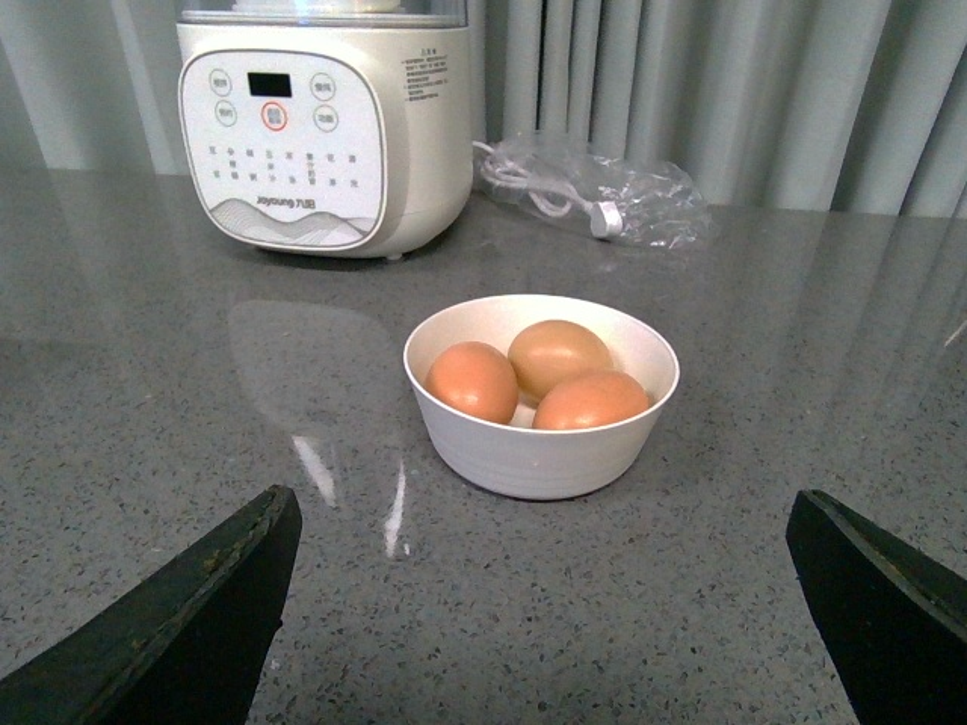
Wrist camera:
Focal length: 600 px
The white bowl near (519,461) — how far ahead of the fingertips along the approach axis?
0.104 m
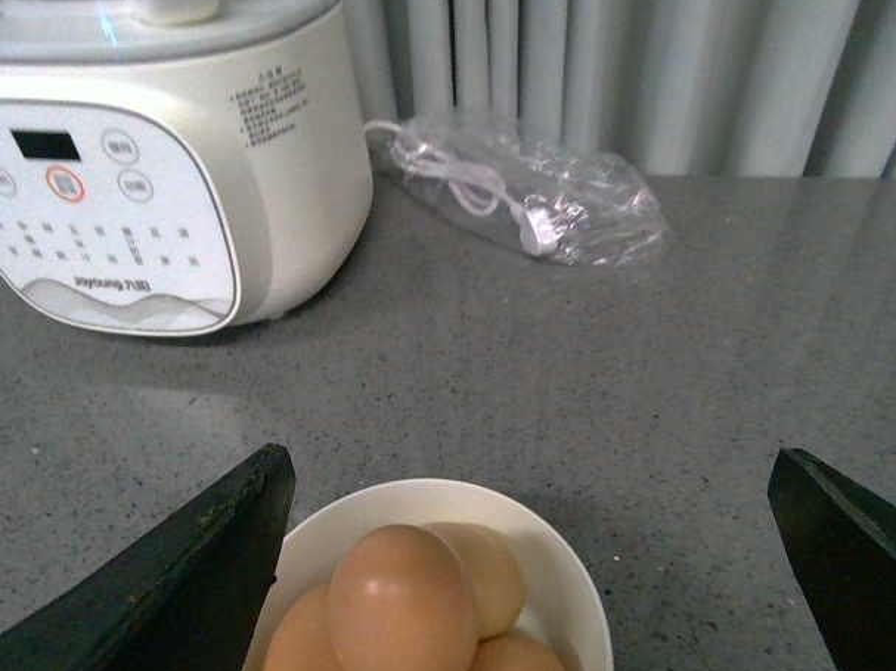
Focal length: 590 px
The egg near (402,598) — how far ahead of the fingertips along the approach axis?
0.021 m
